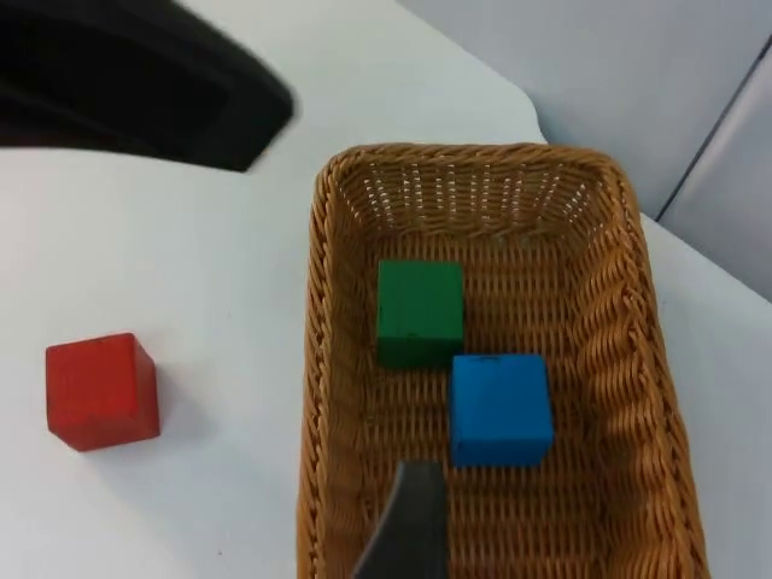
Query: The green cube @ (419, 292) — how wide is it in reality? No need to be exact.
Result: approximately 0.05 metres
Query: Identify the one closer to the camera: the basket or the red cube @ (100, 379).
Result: the red cube
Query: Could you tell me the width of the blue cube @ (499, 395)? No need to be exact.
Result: approximately 0.05 metres
